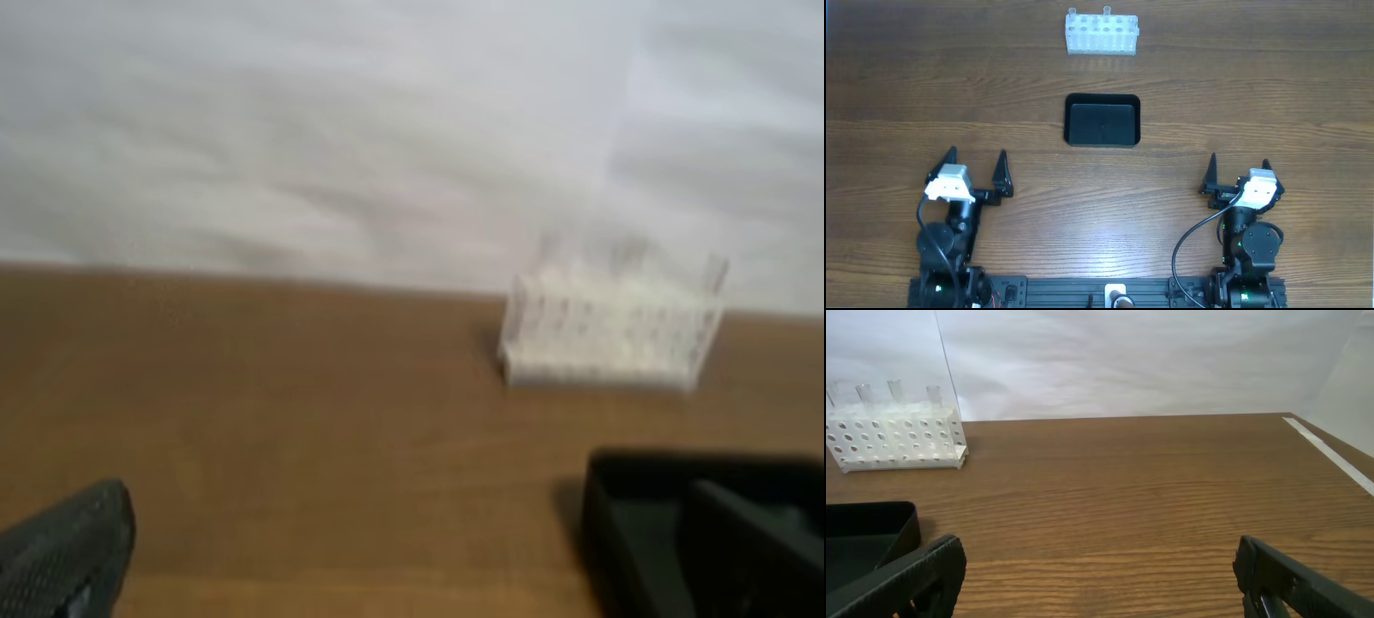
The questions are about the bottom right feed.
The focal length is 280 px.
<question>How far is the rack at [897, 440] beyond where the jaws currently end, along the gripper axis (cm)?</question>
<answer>28.2 cm</answer>
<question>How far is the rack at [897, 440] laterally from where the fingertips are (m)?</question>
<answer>0.325 m to the left</answer>
